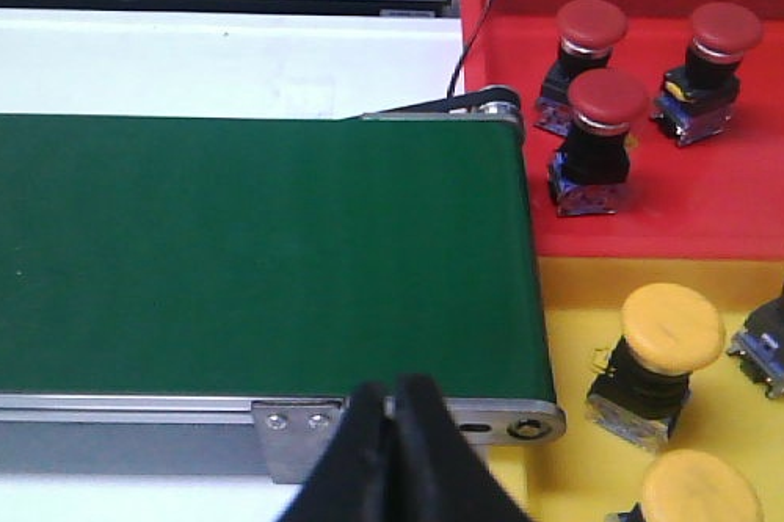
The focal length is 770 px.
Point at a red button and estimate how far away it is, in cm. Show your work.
Position in the image: (591, 24)
Edge pixels: (558, 24), (626, 24)
Size in the image = 626 - 558 = 68 px
Physical size ≈ 3.5 cm
Depth = focal length · physical size / size in the image = 770 · 3.5 / 68 = 39.6 cm
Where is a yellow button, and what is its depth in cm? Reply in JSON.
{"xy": [700, 507], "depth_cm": 24.6}
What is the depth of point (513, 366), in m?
0.288
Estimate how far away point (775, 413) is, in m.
0.350
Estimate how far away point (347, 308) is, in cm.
30.5
